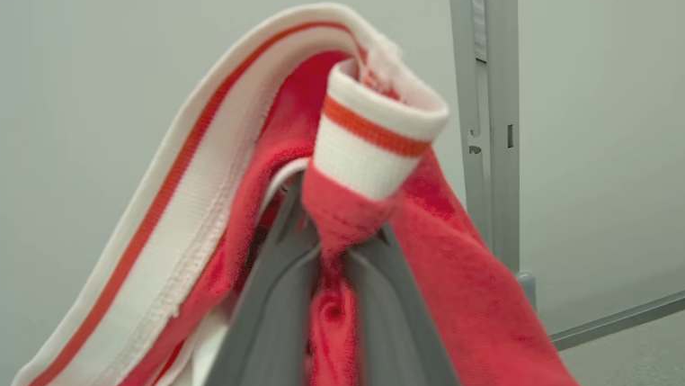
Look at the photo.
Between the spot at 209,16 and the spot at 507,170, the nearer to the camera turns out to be the spot at 209,16.
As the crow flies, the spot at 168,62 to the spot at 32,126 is 0.18 m.
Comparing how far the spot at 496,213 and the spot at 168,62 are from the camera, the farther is the spot at 496,213.
